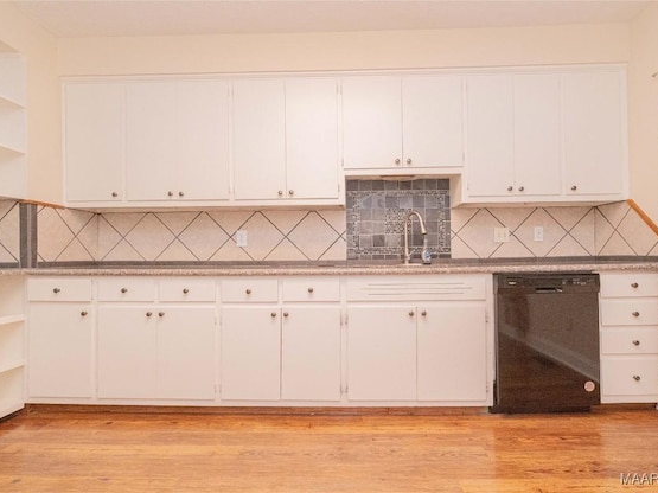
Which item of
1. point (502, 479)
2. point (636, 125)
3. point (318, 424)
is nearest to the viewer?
point (502, 479)

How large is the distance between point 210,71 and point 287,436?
246 cm

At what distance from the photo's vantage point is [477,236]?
3.34 meters

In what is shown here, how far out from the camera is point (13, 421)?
2.52 metres

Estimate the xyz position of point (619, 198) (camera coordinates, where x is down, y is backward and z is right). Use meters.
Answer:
(-0.33, -3.02, 1.99)

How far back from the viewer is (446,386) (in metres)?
2.63

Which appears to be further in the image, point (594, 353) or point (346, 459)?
point (594, 353)

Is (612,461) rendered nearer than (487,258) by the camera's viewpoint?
Yes

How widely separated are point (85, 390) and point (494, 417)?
251cm

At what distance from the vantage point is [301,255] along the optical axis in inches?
131

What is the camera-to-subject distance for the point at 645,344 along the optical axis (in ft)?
8.77

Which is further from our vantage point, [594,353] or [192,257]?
[192,257]

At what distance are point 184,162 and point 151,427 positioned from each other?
173 centimetres

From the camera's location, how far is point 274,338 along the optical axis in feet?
8.63

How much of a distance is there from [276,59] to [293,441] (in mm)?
2480

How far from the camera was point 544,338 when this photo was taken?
8.49ft

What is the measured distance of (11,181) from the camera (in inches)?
106

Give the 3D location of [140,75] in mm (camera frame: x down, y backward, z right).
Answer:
(-1225, -3026, -1350)

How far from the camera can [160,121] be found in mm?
3017

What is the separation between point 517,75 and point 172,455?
125 inches

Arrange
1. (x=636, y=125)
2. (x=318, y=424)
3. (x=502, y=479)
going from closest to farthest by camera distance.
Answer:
(x=502, y=479), (x=318, y=424), (x=636, y=125)

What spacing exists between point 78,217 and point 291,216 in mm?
1601

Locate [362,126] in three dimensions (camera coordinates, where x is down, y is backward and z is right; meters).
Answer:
(-0.84, -3.01, 0.23)
